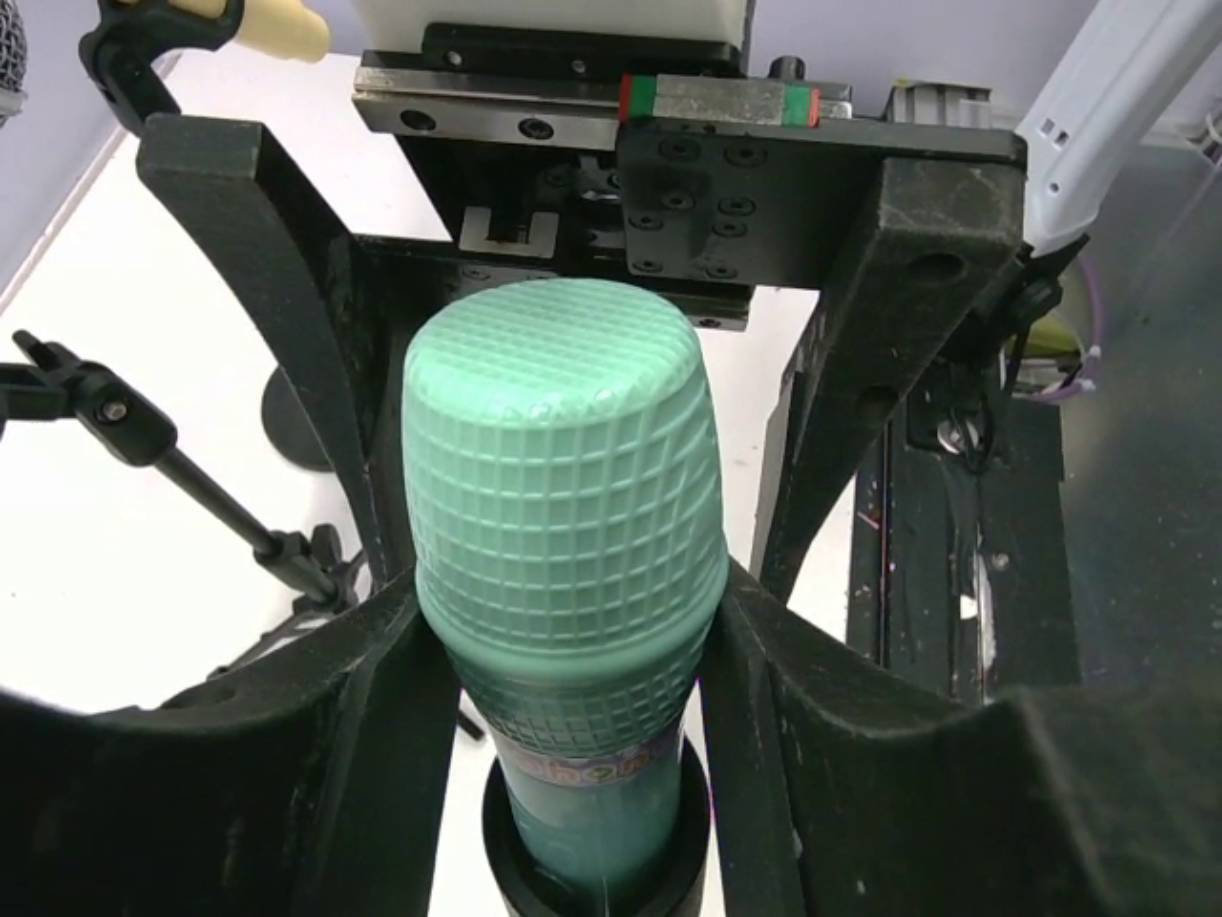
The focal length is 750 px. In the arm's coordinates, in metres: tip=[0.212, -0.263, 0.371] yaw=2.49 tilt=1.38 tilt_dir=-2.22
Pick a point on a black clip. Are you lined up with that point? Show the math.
Black clip: at (134, 33)
Spot straight below the gripper: (584, 561)
Offset right in the image ≈ -0.191 m
Offset up in the image ≈ 0.248 m
Image right, in the arm's axes = (cos(yaw), sin(yaw)) = (cos(2.49), sin(2.49)) = (-0.795, 0.606)
Image up, in the arm's axes = (-sin(yaw), cos(yaw)) = (-0.606, -0.795)
Move = offset right * image right + offset up * image up = -0.191 * (-0.795, 0.606) + 0.248 * (-0.606, -0.795) = (0.002, -0.313) m
Goal = tip + move = (0.212, -0.263) + (0.002, -0.313) = (0.214, -0.576) m
Distance to move = sqrt(0.002^2 + (-0.313)^2) = 0.313 m
Lined up (within 0.02 m)? 0.313 >= 0.02, so no
